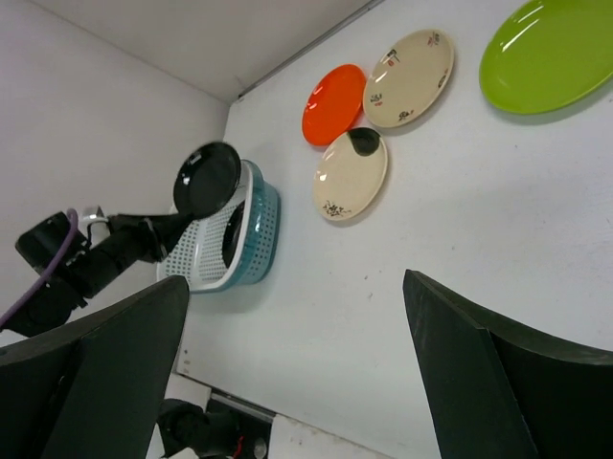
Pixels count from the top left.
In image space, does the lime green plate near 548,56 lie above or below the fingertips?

Above

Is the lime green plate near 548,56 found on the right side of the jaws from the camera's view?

Yes

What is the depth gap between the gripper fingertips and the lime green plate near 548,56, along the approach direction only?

320 millimeters

